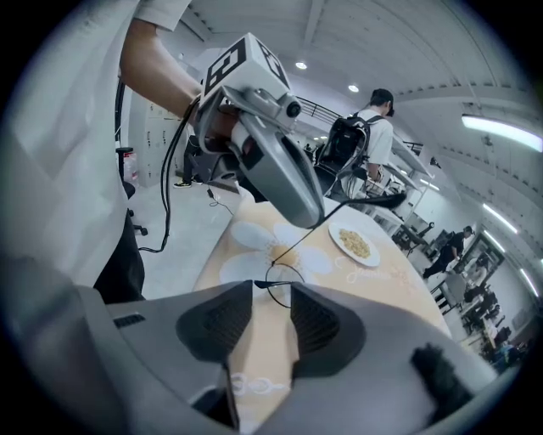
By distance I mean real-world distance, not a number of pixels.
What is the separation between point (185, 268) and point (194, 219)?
0.575m

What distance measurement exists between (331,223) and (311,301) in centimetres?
28.7

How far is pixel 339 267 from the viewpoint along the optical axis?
0.681ft

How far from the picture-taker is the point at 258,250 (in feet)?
0.607

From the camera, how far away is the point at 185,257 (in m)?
0.859

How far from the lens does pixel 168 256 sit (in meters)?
0.807

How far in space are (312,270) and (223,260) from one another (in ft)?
0.431

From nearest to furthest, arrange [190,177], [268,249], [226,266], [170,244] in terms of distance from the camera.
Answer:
1. [226,266]
2. [268,249]
3. [170,244]
4. [190,177]

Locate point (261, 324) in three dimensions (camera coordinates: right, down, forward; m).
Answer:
(-0.013, 0.106, 0.105)

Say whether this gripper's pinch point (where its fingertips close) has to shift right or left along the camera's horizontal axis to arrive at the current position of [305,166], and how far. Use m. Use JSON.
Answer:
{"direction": "right", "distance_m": 0.034}

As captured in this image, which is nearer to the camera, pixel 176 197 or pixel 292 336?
pixel 292 336

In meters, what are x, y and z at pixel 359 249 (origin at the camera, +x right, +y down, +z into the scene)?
(0.194, 0.072, 0.255)

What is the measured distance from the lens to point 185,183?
1619 millimetres

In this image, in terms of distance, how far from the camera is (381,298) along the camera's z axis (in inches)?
6.54

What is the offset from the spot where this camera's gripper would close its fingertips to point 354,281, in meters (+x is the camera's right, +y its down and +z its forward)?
(0.146, 0.059, 0.081)

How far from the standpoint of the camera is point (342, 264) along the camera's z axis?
0.705 feet

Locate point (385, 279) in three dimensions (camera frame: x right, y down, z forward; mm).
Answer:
(244, 137, 210)

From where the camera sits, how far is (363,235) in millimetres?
322

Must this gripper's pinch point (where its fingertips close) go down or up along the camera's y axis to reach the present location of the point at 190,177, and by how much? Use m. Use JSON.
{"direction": "up", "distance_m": 0.627}

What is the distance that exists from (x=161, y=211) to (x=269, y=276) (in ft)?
5.013

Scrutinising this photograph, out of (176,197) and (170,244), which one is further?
(176,197)

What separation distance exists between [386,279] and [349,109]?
6.990 meters

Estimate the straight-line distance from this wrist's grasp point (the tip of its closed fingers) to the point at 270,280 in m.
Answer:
0.051

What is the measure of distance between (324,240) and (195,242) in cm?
110.3

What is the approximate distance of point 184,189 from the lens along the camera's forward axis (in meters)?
1.566

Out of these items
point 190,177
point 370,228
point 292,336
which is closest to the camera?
point 292,336

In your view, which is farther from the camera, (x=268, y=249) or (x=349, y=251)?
(x=349, y=251)
